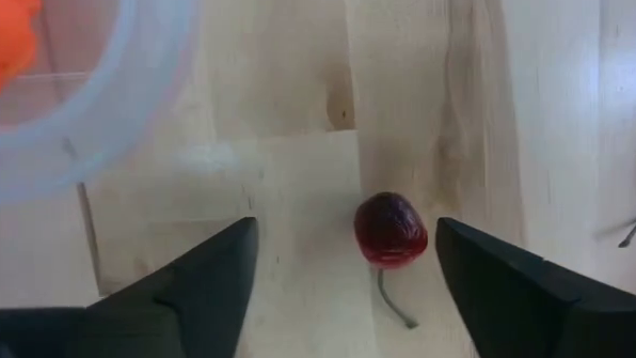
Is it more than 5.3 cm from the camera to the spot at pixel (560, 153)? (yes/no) Yes.
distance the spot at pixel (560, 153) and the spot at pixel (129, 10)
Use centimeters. 14.8
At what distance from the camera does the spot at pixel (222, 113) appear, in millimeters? 108
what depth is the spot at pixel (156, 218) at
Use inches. 4.3
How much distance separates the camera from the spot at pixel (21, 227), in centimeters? 10.6
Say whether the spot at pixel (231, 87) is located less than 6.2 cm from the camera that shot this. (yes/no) No.
